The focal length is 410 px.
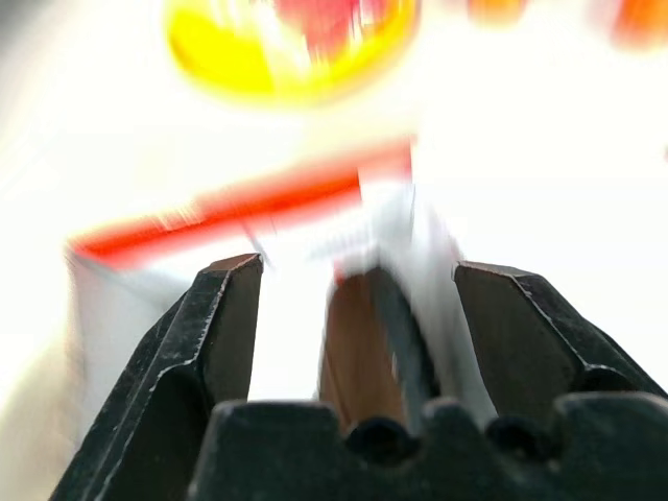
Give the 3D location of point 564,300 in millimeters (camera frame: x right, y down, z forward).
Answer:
(40, 9, 70)

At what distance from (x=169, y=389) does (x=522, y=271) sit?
0.215 ft

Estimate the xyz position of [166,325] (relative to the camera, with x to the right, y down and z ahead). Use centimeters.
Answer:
(-2.6, 1.2, 6.6)

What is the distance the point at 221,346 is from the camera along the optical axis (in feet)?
0.217

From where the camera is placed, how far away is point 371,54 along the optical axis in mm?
269

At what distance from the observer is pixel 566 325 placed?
0.065 metres

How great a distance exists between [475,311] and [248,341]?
0.050 m

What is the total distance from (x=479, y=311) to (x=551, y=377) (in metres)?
0.025

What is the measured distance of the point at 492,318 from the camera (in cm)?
8.3

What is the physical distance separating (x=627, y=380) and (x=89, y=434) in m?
0.075

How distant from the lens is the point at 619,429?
53 millimetres

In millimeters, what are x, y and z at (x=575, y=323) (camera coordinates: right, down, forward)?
(40, 12, 66)

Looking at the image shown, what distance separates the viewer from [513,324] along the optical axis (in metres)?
0.075

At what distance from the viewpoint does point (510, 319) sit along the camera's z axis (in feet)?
0.249

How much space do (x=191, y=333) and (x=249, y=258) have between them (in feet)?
0.096

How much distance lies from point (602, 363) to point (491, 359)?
0.025 metres

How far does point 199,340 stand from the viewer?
0.202 ft

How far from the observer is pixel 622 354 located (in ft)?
0.202
